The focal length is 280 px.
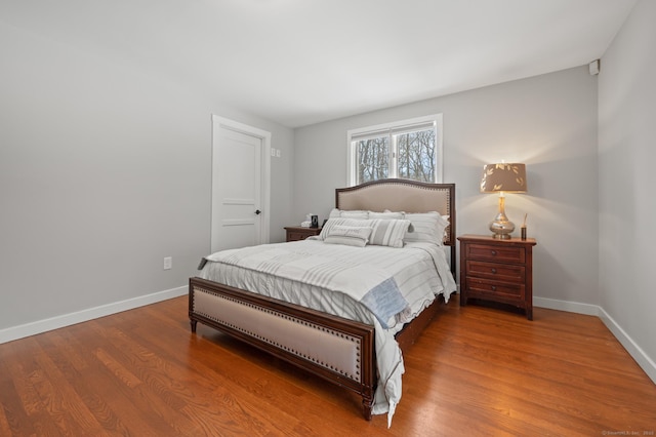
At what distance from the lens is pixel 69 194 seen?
8.10ft

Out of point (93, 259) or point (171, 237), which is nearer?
point (93, 259)

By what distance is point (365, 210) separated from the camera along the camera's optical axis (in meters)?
3.80

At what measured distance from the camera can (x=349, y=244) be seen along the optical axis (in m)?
2.79

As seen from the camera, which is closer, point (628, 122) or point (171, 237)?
point (628, 122)

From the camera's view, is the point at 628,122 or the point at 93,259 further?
the point at 93,259

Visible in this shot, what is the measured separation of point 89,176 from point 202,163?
1162 millimetres

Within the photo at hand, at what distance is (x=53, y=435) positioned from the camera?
1252mm

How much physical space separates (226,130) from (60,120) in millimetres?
1718

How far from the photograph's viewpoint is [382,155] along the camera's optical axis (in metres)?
3.99

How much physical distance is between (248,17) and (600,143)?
10.9ft

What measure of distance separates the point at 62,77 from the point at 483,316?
174 inches

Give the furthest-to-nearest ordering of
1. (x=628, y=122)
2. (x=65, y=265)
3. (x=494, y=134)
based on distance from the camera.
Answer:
(x=494, y=134) → (x=65, y=265) → (x=628, y=122)

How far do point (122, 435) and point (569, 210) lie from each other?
385 cm

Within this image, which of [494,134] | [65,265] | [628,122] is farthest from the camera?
[494,134]

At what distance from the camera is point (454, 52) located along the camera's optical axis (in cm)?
253

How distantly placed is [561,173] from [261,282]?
3119mm

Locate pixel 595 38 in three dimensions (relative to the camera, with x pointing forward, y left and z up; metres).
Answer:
(2.32, -2.23, 1.51)

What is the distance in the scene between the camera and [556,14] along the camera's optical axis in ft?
6.72

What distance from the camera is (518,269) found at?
265 centimetres

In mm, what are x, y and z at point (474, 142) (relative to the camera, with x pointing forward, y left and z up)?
(3264, -1720, 899)

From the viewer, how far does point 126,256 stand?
283 cm

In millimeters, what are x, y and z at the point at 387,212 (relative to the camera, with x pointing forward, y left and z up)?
(3434, -743, 70)
